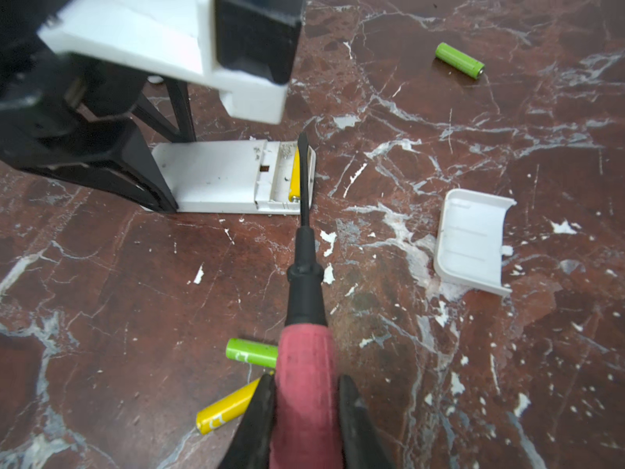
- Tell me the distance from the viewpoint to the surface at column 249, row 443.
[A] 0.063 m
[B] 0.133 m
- A
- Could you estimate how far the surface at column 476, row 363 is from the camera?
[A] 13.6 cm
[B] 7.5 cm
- A
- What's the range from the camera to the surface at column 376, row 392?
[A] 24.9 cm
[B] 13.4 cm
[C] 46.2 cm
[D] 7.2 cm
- B
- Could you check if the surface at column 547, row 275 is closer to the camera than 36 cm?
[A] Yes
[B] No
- A
